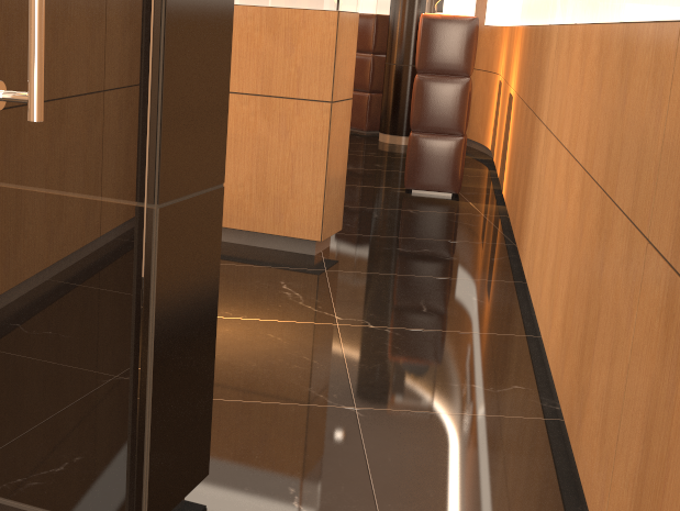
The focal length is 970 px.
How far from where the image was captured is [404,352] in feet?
14.1

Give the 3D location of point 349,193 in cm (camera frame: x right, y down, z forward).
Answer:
(8, -51, 809)

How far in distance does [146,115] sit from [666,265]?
1.21 metres

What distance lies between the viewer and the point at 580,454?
9.95ft

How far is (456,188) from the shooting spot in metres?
8.28

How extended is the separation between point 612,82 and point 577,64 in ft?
3.19

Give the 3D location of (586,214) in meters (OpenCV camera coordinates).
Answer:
(0.84, -0.14, 3.41)

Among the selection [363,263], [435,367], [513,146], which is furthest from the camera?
[513,146]

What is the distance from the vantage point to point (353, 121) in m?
12.6

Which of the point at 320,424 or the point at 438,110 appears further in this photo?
the point at 438,110

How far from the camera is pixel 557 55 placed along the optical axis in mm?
4880

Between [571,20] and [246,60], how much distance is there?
6.69ft

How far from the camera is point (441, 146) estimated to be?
8204mm

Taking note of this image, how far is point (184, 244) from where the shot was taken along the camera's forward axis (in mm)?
2498

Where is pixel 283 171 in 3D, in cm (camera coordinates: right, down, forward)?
(-34, -50, 580)

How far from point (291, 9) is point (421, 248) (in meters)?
1.75

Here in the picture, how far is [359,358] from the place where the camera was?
164 inches

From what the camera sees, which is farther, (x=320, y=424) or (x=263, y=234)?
(x=263, y=234)

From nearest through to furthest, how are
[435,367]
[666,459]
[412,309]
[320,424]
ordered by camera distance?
[666,459]
[320,424]
[435,367]
[412,309]

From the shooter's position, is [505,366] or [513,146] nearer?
[505,366]

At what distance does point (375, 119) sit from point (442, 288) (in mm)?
7324

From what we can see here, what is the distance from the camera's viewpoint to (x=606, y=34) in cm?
335

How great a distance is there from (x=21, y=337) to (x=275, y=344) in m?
2.61
